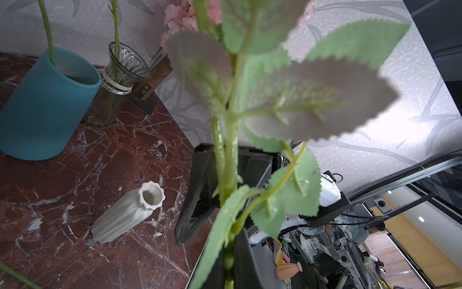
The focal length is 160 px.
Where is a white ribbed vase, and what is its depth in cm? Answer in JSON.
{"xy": [137, 205], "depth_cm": 29.0}
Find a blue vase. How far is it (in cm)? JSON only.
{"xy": [42, 113], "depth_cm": 26.3}
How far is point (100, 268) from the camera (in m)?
0.329
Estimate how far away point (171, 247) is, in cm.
46.9
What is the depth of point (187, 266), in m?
0.478
